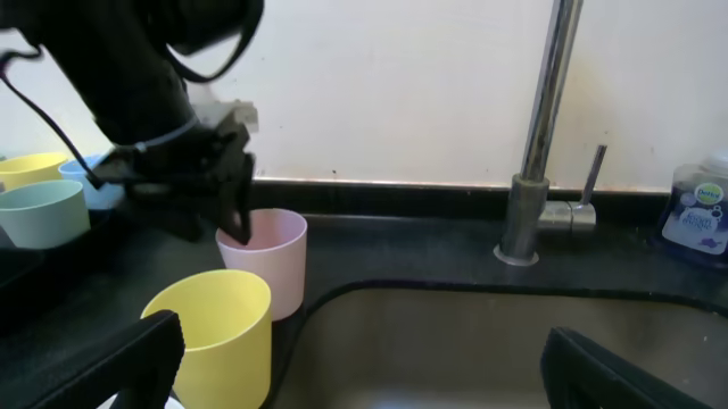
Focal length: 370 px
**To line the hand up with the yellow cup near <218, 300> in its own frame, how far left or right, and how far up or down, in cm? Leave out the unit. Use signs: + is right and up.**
(-10.4, -10.5)

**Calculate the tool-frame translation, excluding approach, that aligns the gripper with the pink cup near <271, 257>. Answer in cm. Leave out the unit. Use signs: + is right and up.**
(-7.4, -9.5)

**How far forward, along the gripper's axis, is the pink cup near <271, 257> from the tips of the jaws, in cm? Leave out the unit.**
16.6

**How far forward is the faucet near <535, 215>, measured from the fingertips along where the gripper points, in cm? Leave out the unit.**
27.5

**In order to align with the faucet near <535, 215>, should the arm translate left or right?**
right

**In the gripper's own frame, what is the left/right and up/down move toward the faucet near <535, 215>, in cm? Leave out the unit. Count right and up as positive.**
(17.7, -11.6)

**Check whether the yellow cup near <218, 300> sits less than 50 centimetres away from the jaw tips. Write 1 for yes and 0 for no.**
1

